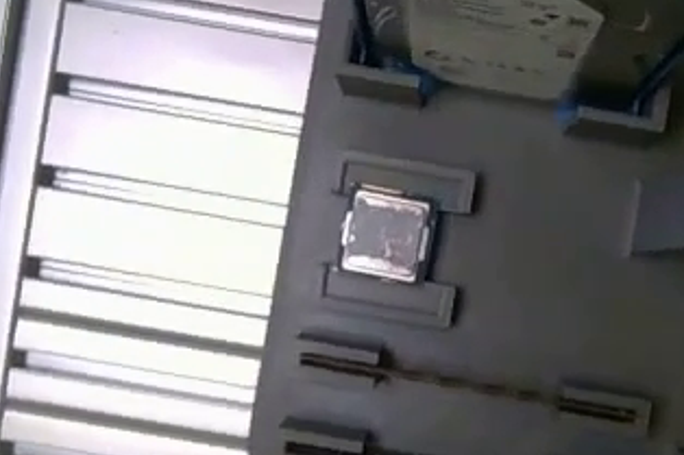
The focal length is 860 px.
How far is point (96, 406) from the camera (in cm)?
36.9
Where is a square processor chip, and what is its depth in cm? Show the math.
Location: (384, 242)
Edge pixels: (342, 226), (430, 244)
Apparent size = √((430 − 342)² + (244 − 226)²) = 90 px
Real size ≈ 3.6 cm
Distance from the camera = focal length × real size / apparent size = 860 × 3.6 / 90 = 34.4 cm
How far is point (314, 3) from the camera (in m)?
0.361
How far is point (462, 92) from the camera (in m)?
0.355
